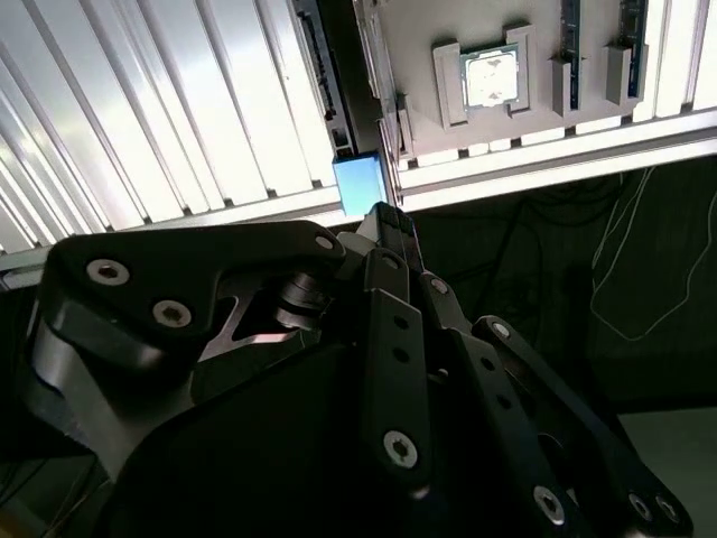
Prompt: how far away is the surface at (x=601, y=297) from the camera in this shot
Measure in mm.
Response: 1406 mm

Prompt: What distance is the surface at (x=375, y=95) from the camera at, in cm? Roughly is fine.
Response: 18 cm

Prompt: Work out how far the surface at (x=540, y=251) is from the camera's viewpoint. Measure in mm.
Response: 1327 mm

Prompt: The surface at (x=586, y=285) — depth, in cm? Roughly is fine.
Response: 138 cm

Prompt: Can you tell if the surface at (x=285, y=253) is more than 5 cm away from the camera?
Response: yes

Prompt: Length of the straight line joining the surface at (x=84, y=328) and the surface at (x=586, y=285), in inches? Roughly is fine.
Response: 60 in

